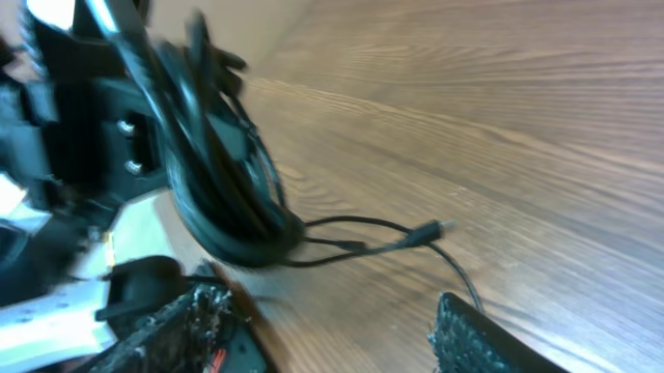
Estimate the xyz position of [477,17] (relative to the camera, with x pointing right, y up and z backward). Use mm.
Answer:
(225, 254, -505)

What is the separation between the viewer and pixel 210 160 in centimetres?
9.1

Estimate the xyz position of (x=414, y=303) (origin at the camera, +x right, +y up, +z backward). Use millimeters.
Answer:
(84, -116, -330)

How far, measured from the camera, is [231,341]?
409mm

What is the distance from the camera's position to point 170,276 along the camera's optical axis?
0.357 metres

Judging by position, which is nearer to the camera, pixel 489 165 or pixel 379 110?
pixel 489 165

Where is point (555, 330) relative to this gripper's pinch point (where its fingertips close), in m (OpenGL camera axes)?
(0.174, -0.077, -0.161)

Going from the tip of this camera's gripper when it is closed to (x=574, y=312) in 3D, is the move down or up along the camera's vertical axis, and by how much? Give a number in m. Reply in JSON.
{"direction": "down", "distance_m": 0.063}

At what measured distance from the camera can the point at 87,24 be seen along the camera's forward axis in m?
0.168

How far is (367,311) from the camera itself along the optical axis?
0.354m

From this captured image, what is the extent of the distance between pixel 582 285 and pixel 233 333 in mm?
365

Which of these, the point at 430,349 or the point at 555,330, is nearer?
the point at 555,330

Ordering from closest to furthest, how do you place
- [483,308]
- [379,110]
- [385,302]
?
[483,308]
[385,302]
[379,110]

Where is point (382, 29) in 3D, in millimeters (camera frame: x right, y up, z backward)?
(103, 302, -651)

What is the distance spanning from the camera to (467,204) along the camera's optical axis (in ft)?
1.156

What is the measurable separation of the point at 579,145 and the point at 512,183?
69 millimetres

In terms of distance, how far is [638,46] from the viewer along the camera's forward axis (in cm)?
33.7

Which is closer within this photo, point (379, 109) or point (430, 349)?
point (430, 349)

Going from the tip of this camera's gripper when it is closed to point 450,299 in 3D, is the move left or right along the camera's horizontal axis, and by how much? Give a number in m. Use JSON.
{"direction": "right", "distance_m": 0.031}

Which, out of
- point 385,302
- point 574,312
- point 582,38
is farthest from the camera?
point 582,38

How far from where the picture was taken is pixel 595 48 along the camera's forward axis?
0.363 m

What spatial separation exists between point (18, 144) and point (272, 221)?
0.148 metres

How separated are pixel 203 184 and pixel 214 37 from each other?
2.903 ft

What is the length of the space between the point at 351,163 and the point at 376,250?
15.3cm

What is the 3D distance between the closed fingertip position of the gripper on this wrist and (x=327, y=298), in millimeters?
314

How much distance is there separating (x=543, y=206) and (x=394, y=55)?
37.4cm

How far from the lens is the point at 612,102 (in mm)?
321
